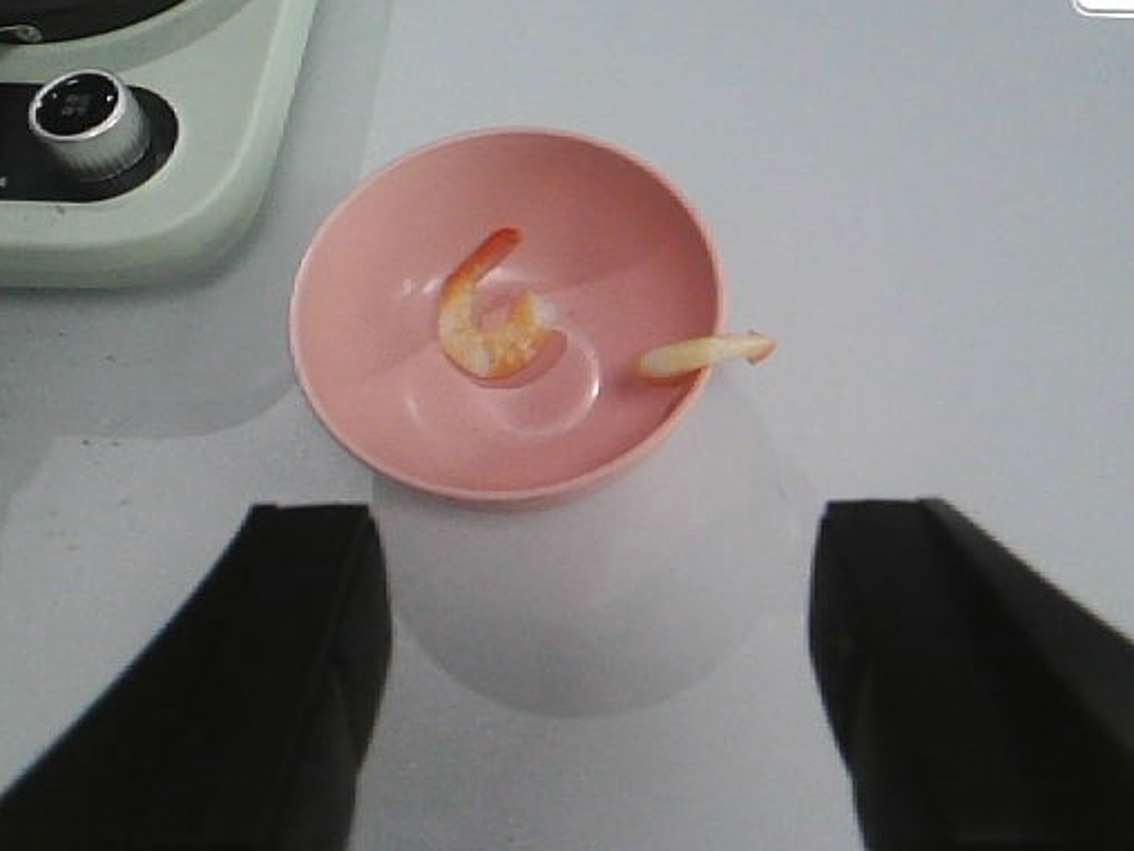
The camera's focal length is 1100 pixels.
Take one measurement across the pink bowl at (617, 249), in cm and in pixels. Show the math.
Actual span ≈ 13.3 cm
Opposite edges: (291, 317), (722, 317)
Apparent span = 722 - 291 = 431 px
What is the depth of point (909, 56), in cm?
46.4
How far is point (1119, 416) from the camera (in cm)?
37.6
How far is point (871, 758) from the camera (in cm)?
9.5
